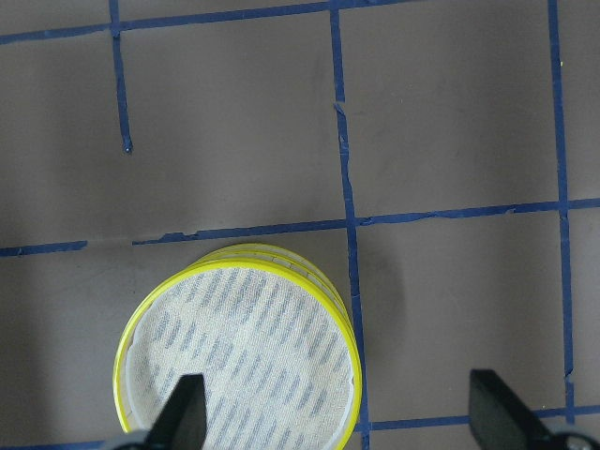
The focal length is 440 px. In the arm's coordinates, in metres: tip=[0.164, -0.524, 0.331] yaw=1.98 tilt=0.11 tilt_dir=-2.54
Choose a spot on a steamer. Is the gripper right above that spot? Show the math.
Steamer: pixel (239, 370)
Going straight down, the gripper lands at: (322, 290)
Gap right in the image ≈ -0.080 m
Gap up in the image ≈ -0.081 m
Image right, in the arm's axes = (cos(yaw), sin(yaw)) = (cos(1.98), sin(1.98)) = (-0.398, 0.917)
Image up, in the arm's axes = (-sin(yaw), cos(yaw)) = (-0.917, -0.398)
Move = gap right · image right + gap up · image up = -0.080 · (-0.398, 0.917) + (-0.081) · (-0.917, -0.398) = (0.106, -0.041) m
Target = tip + move = (0.164, -0.524) + (0.106, -0.041) = (0.270, -0.565) m
Distance to move = √(0.106² + (-0.041)²) = 0.114 m
Lined up (within 0.02 m)? 0.114 ≥ 0.02, so no
